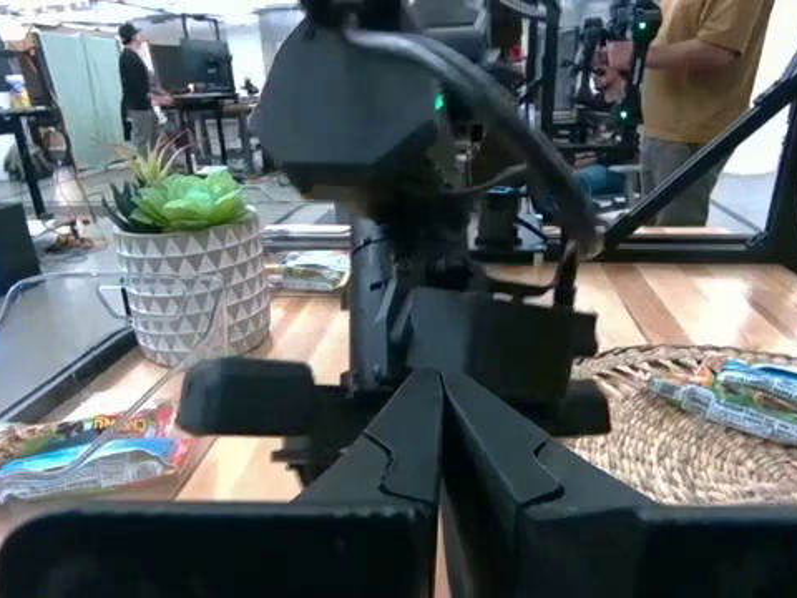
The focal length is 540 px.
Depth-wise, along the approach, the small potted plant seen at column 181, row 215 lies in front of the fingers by 35.2 centimeters.
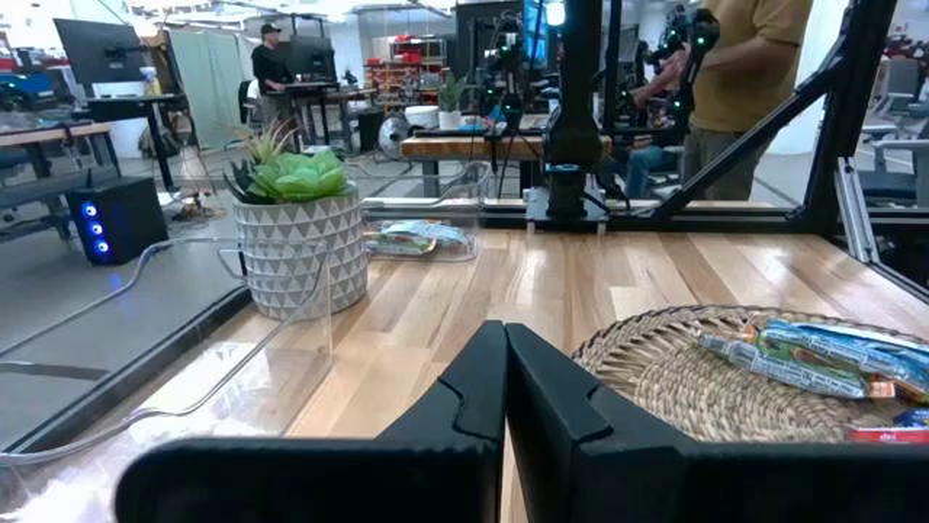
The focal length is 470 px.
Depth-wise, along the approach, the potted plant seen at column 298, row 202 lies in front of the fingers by 36.6 centimeters.
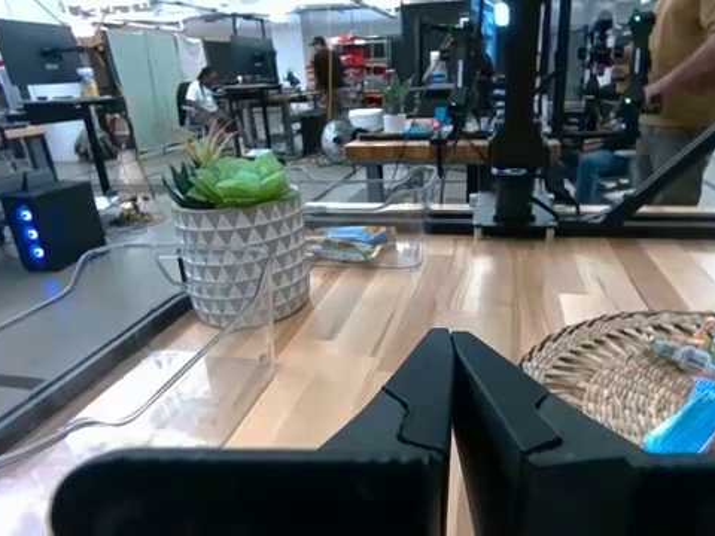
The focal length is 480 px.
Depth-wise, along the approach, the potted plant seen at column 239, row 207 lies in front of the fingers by 35.7 centimeters.
